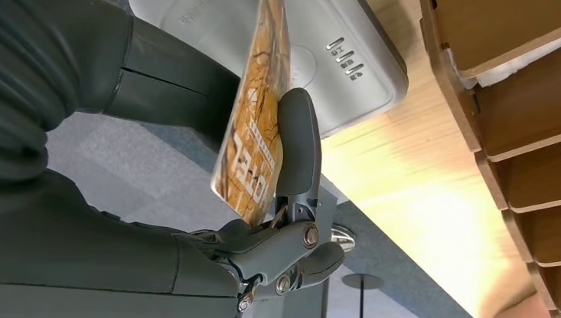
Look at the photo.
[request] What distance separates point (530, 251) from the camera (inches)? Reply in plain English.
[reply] It's about 5.5 inches away.
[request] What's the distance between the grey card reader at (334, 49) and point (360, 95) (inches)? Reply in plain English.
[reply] roughly 1.2 inches
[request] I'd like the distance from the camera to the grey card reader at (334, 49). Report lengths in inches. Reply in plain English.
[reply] Approximately 6.2 inches.
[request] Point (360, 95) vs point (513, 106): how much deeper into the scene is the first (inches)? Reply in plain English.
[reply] By about 1.5 inches.
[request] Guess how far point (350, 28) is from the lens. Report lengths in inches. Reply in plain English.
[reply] About 5.8 inches.
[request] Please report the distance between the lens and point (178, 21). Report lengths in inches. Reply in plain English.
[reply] Close to 6.2 inches.
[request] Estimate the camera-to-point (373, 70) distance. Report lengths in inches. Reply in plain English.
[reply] I'd estimate 6.4 inches.
